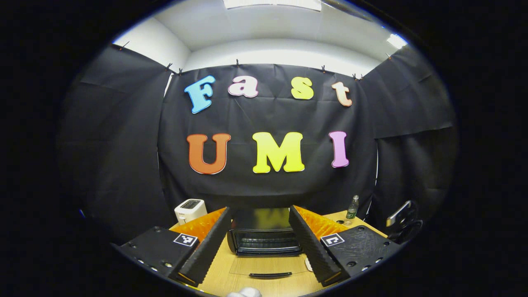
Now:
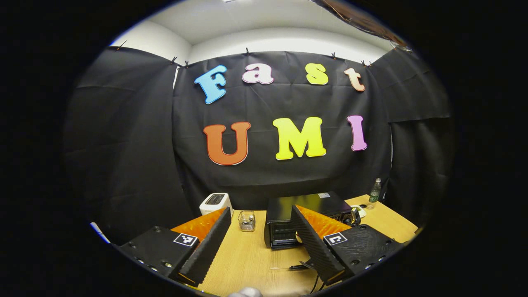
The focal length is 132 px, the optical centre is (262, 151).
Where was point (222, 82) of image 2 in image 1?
[210, 93]
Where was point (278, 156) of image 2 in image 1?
[255, 170]
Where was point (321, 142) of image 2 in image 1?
[299, 158]
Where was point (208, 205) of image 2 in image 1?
[184, 209]
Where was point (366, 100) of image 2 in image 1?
[352, 116]
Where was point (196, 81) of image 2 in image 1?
[186, 89]
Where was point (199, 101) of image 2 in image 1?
[186, 110]
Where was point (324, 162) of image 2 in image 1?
[301, 178]
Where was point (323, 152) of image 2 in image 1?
[301, 168]
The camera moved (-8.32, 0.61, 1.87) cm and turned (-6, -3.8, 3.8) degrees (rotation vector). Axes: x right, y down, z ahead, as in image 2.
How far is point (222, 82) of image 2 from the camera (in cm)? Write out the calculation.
In image 1: (210, 93)
Lens distortion: too large to triangulate
Estimated depth ≈ 77.9 cm
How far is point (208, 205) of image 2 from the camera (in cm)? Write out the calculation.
In image 1: (184, 209)
Lens distortion: too large to triangulate
Estimated depth ≈ 53.8 cm
